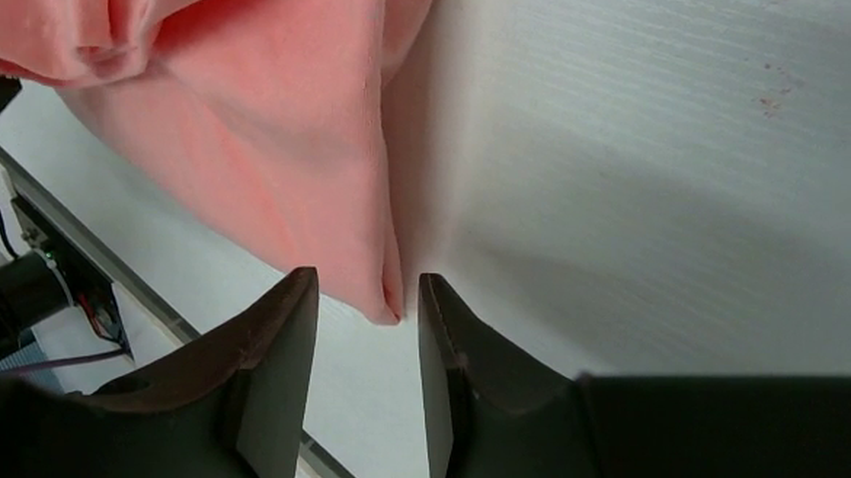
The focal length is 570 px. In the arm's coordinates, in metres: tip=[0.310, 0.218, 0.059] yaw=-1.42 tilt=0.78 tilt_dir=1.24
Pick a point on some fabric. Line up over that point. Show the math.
Fabric: pixel (223, 16)
Spot straight below the gripper: (466, 218)
Error right in the image ≈ -0.068 m
Error up in the image ≈ 0.056 m
Image right, in the arm's axes = (cos(yaw), sin(yaw)) = (cos(-1.42), sin(-1.42)) = (0.150, -0.989)
Image up, in the arm's axes = (-sin(yaw), cos(yaw)) = (0.989, 0.150)
Move = error right * image right + error up * image up = -0.068 * (0.150, -0.989) + 0.056 * (0.989, 0.150) = (0.045, 0.076) m
New position = tip + move = (0.310, 0.218) + (0.045, 0.076) = (0.355, 0.294) m
Distance to move = sqrt(0.045^2 + 0.076^2) = 0.088 m
Lined up to begin with (within 0.02 m)? 0.088 >= 0.02, so no
